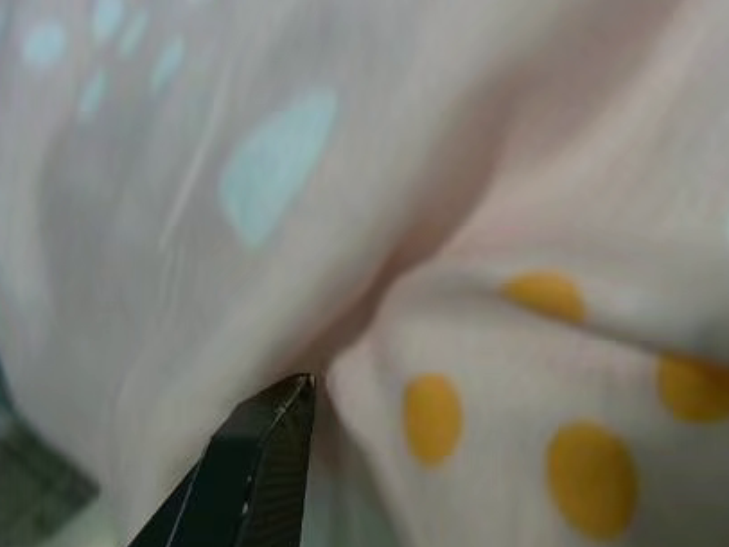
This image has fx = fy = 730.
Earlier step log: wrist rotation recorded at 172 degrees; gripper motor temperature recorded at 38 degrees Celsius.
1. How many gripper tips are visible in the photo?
One gripper tip is visible.
2. Judge whether the spot at pixel 588,293 lies more than 0.05 m away from the camera. Write 1 for yes and 0 for no.
1
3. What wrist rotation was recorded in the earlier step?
The recorded wrist rotation was 172 degrees.
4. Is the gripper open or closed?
The gripper appears to be closed, with its tip coming to a single point.
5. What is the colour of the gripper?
The gripper is black.
